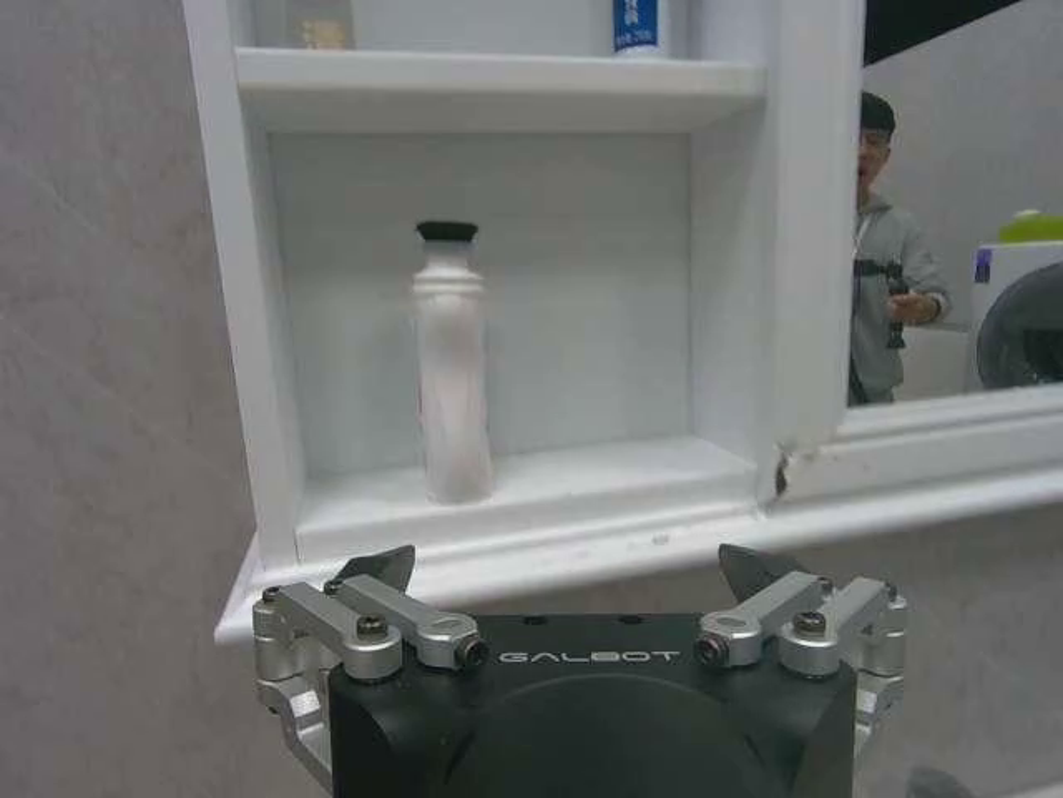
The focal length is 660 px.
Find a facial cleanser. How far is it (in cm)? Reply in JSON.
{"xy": [452, 363], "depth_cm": 34.3}
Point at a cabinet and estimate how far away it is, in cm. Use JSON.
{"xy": [500, 88], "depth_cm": 32.0}
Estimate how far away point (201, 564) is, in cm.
41.3
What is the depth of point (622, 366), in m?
0.461
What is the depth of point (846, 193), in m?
0.352
